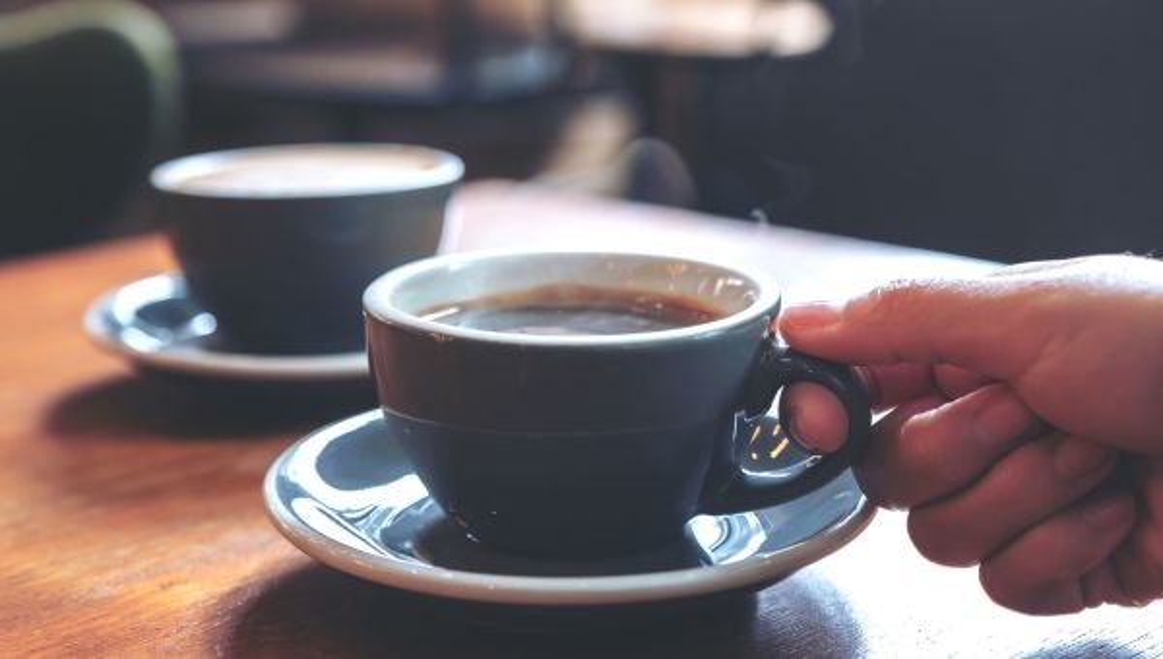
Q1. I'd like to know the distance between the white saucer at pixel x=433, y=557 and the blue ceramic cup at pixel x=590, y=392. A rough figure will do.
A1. 6 cm.

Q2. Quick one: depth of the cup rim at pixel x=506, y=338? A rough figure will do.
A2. 48 cm.

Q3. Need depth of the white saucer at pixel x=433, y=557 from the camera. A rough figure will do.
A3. 51 cm.

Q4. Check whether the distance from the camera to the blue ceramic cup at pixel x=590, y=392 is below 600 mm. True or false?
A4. True.

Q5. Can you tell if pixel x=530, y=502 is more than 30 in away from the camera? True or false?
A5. False.

